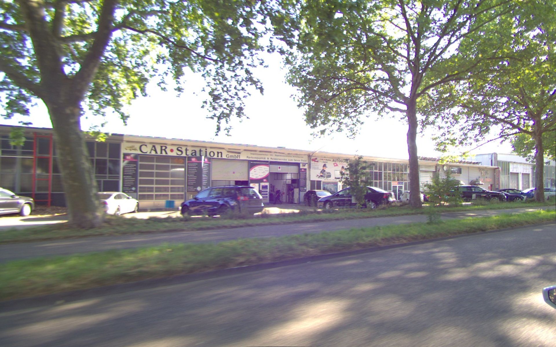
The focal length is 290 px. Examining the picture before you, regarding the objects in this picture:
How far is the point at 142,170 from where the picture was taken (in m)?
21.9

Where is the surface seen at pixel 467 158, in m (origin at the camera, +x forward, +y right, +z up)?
(47.89, 31.55, 2.69)

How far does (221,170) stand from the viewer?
25.1 m

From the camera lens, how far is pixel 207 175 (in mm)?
23985

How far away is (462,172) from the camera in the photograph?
4497 cm

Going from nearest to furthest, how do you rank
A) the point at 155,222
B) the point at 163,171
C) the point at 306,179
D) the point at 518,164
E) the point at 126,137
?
the point at 155,222 < the point at 126,137 < the point at 163,171 < the point at 306,179 < the point at 518,164

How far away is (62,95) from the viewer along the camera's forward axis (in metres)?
7.46

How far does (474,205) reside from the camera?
53.8 feet

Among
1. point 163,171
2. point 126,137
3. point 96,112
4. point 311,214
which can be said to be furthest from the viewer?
point 163,171

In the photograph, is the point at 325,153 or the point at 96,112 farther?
the point at 325,153

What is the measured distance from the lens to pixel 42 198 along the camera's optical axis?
1866cm

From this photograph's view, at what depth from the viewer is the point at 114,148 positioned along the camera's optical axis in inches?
822

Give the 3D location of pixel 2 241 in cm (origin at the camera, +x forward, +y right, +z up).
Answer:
(644, -628, -142)

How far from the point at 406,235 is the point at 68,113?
9.52 metres

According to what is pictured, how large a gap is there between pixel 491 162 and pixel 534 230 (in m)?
48.9

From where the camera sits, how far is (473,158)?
47.8m

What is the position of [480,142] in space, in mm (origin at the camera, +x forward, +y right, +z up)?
(27644, 19463, 3103)

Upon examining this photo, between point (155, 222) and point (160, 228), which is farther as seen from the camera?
point (155, 222)

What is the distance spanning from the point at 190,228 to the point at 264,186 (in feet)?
61.7

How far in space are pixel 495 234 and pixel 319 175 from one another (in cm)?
2208

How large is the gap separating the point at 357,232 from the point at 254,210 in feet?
16.3

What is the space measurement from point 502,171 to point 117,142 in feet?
201

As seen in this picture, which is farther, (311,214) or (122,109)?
(122,109)
